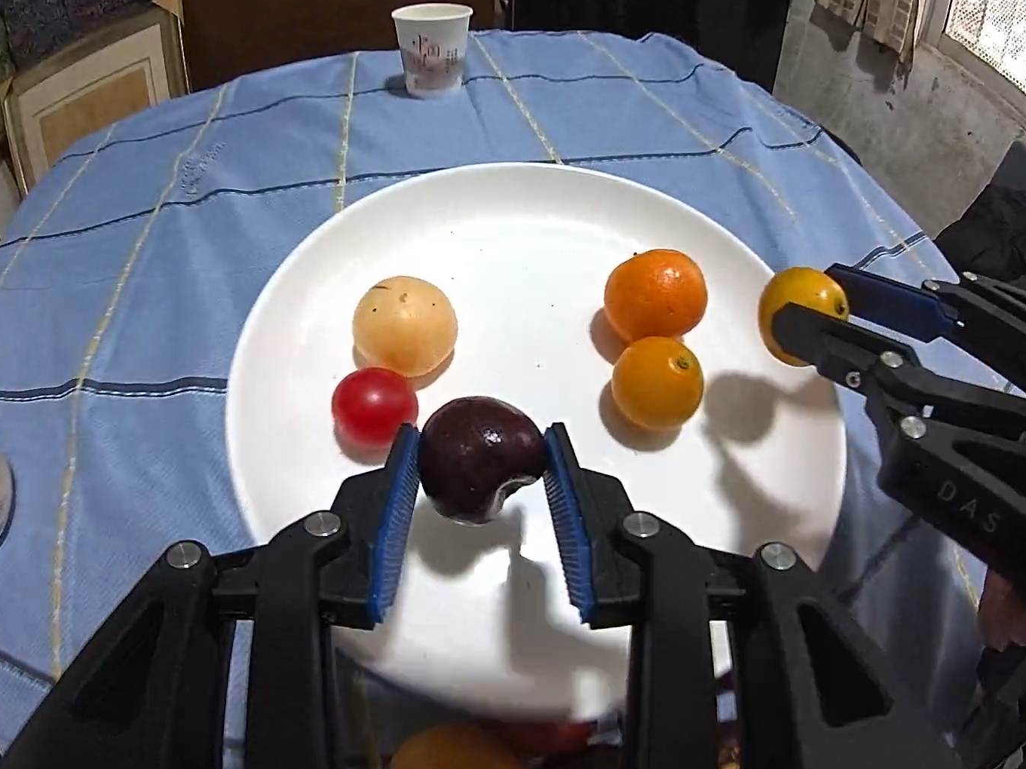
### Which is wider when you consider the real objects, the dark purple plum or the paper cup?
The paper cup.

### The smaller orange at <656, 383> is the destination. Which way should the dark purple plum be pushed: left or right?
Right.

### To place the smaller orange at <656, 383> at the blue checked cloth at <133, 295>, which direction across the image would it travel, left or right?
Left.

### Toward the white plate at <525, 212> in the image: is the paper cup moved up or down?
Down.

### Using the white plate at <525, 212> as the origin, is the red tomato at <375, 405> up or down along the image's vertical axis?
Down.

